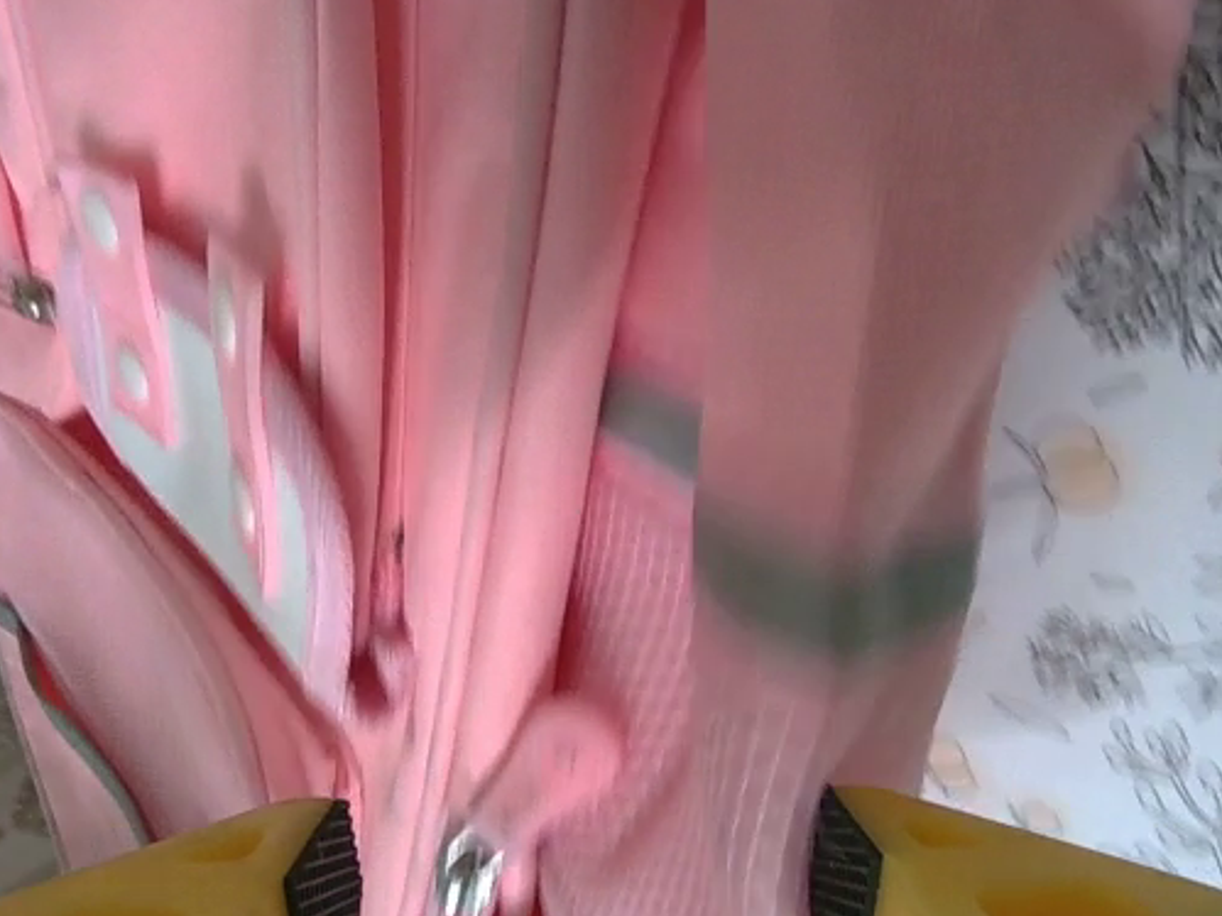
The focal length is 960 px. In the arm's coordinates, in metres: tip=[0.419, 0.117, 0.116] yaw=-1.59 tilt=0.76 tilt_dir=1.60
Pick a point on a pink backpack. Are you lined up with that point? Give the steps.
Pink backpack: pixel (459, 304)
Spot straight below the gripper: (686, 747)
Error right in the picture ≈ -0.047 m
Error up in the picture ≈ 0.038 m
Picture right, in the arm's axes = (cos(yaw), sin(yaw)) = (cos(-1.59), sin(-1.59)) = (-0.019, -1.000)
Picture up, in the arm's axes = (-sin(yaw), cos(yaw)) = (1.000, -0.019)
Move = error right · picture right + error up · picture up = -0.047 · (-0.019, -1.000) + 0.038 · (1.000, -0.019) = (0.039, 0.046) m
Goal = tip + move = (0.419, 0.117) + (0.039, 0.046) = (0.458, 0.163) m
Distance to move = √(0.039² + 0.046²) = 0.060 m
Lined up (within 0.02 m)? 0.060 ≥ 0.02, so no
